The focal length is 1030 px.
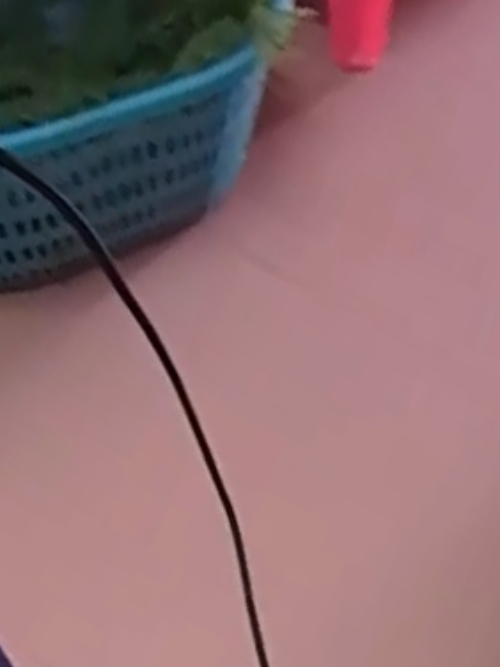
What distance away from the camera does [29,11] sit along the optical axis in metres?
1.481

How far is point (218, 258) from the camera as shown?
1.673 metres

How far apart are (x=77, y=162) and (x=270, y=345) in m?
0.542

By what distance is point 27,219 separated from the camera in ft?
4.139

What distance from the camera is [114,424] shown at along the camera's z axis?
1373mm

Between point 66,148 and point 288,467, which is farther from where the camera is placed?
point 288,467

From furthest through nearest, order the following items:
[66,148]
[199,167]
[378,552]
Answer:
[378,552] → [199,167] → [66,148]

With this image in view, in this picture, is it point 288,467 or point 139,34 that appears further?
point 288,467

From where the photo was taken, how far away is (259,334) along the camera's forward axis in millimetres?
1679

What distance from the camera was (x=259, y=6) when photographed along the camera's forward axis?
1.245 m

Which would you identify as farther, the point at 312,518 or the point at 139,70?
the point at 312,518

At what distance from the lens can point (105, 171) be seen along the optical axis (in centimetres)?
126.7

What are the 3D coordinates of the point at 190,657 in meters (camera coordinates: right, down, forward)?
(-0.078, 0.423, 1.341)

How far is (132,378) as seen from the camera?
136.0cm

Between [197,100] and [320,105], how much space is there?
52.4 cm

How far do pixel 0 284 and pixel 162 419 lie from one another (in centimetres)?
28.0

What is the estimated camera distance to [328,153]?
5.619 feet

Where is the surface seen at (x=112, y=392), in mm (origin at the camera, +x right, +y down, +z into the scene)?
(-182, 79, 1370)

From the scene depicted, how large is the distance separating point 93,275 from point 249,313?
393mm

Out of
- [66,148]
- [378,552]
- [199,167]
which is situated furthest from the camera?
[378,552]

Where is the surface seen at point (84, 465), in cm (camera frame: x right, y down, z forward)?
(-22.3, 17.8, 138.4)

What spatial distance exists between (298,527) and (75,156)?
695 mm

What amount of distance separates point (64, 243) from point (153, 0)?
357 mm
